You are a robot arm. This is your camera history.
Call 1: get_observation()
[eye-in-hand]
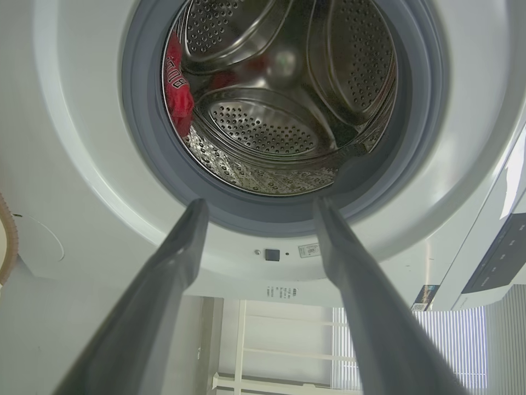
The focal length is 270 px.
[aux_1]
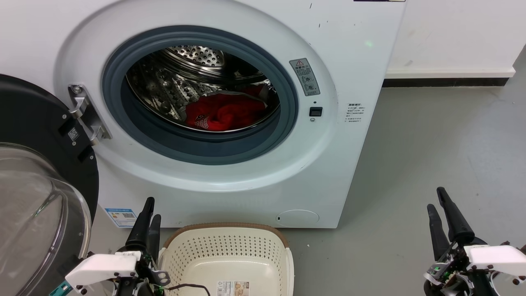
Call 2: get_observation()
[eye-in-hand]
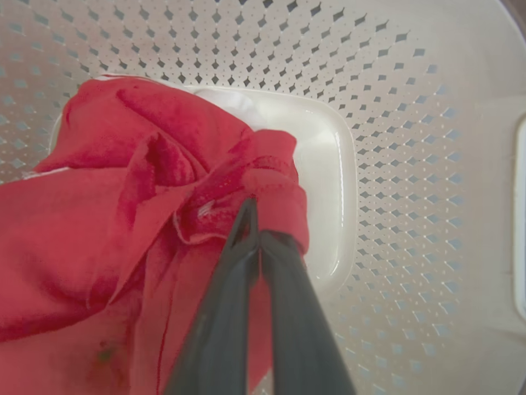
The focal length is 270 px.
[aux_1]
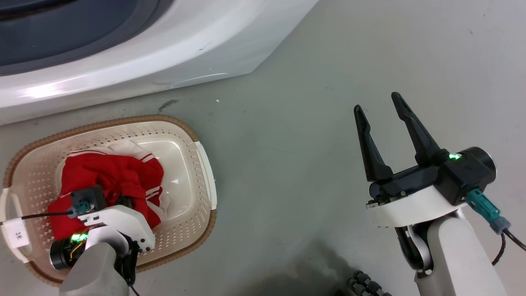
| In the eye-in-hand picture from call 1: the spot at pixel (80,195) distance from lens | 36 centimetres |
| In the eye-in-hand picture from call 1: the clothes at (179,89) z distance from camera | 38 centimetres |
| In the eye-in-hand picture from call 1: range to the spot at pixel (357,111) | 64 centimetres |
